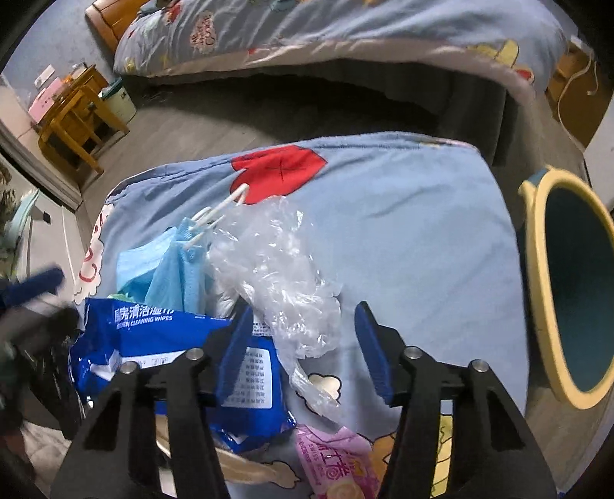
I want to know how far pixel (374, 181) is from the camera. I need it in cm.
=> 19.1
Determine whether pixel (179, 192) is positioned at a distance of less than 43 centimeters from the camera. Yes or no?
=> yes
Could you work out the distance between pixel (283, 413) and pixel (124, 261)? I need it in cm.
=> 17.8
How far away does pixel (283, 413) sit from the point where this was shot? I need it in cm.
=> 11.1
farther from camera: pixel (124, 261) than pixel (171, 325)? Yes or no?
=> yes
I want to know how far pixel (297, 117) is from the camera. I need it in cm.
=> 59.3
